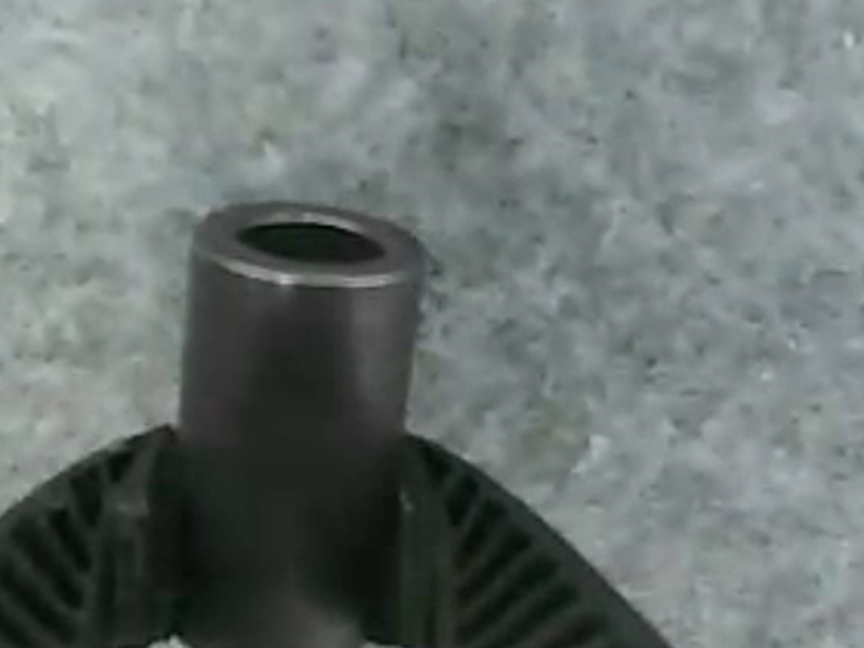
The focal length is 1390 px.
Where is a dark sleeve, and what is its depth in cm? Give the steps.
Pixel: (297, 408)
Edges: (174, 429), (401, 447)
Apparent size = √((401 - 174)² + (447 - 429)²) = 228 px
Real size ≈ 2.0 cm
Distance = focal length · real size / apparent size = 1390 · 2.0 / 228 = 12.2 cm
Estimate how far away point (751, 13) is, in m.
0.138
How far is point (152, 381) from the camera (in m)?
0.140
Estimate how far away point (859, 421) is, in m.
0.144
